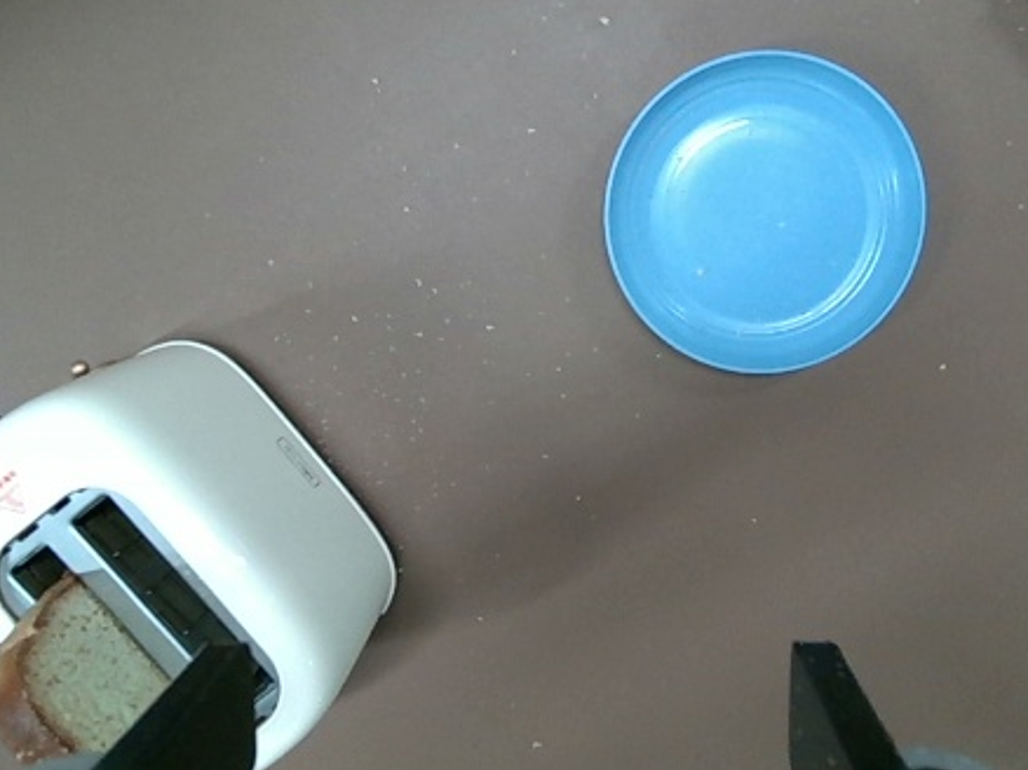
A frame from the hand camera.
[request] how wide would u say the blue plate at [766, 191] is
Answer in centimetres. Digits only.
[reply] 19.7
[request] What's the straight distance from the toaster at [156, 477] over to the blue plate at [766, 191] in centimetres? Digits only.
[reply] 38.3
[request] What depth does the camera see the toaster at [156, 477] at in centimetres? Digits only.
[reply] 44.5
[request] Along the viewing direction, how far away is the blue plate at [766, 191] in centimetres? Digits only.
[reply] 57.2
